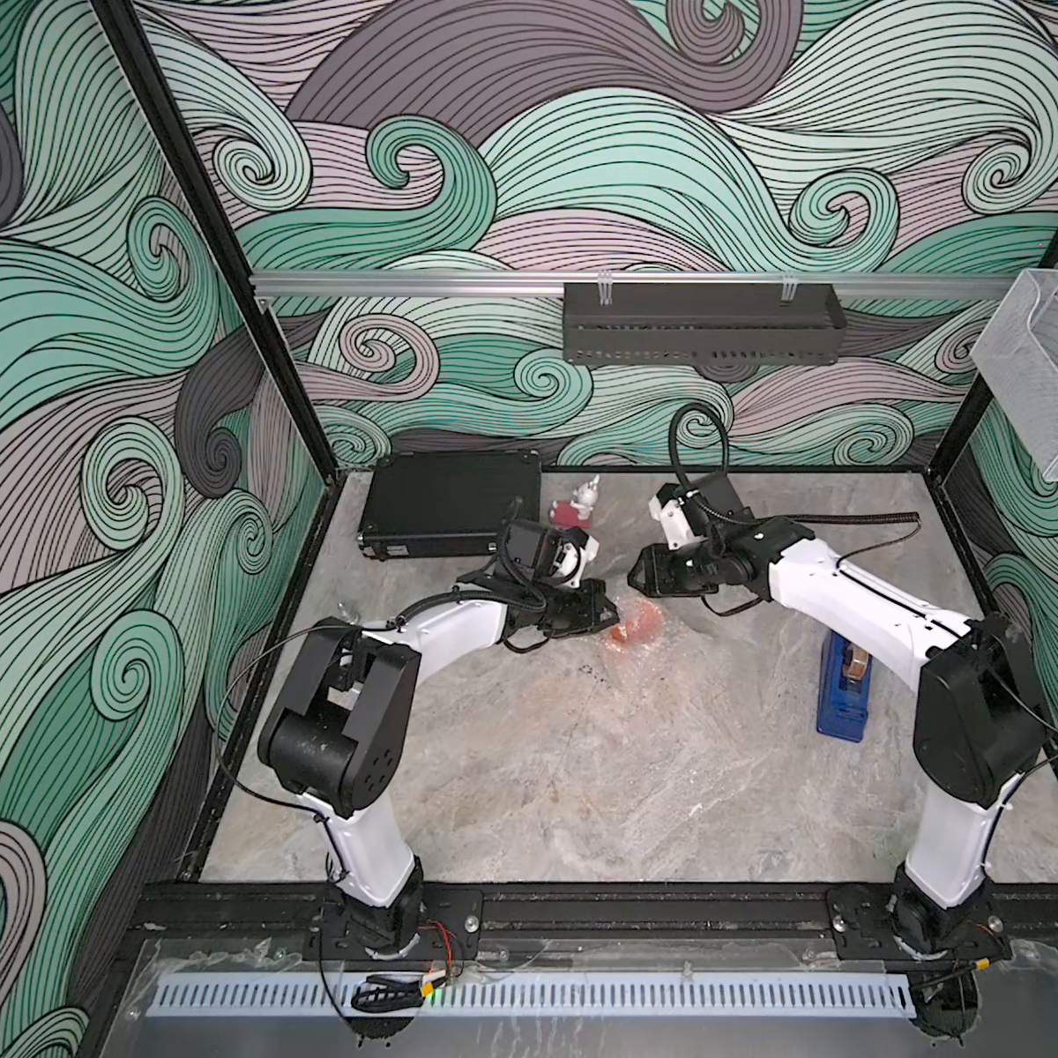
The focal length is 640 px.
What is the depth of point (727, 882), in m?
0.793
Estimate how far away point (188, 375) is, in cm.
86.6
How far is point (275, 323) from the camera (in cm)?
103.6
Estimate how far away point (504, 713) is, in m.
0.922
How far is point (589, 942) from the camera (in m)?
0.739
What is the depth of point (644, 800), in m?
0.845
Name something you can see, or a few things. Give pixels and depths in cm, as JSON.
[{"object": "black base rail", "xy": [174, 923], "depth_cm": 76.1}, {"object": "white slotted cable duct", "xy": [171, 994], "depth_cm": 70.9}, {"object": "black hard case", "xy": [426, 493], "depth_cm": 113.4}]
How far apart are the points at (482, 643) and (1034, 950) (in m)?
0.715
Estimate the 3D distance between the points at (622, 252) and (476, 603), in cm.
59.8
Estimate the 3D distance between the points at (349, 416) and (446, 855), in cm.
77.5
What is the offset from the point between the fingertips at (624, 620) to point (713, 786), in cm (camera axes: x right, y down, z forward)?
11.7, 21.3, -5.7
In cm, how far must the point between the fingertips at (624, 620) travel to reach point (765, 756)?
26.8
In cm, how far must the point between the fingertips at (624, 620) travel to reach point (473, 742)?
27.1
